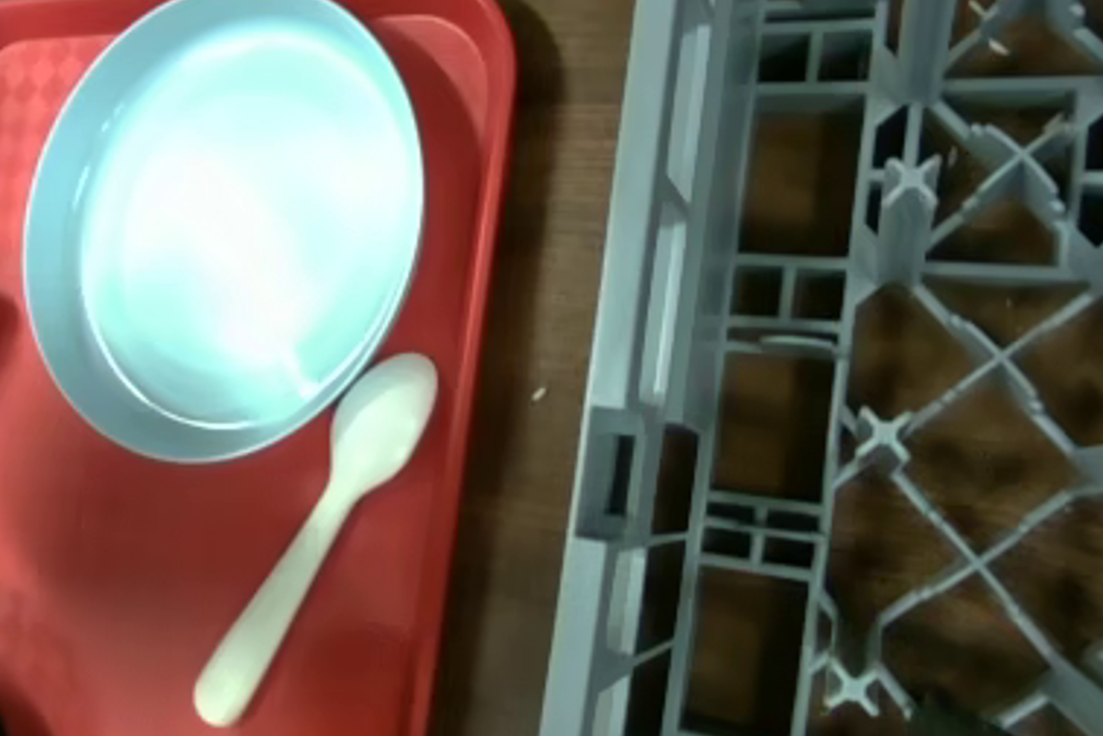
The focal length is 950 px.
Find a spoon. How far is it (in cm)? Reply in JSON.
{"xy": [383, 413], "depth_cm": 33.1}
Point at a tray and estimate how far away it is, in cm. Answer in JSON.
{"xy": [97, 550], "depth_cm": 38.9}
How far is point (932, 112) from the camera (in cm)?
26.6
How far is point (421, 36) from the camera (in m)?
0.350
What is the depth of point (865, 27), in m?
0.274
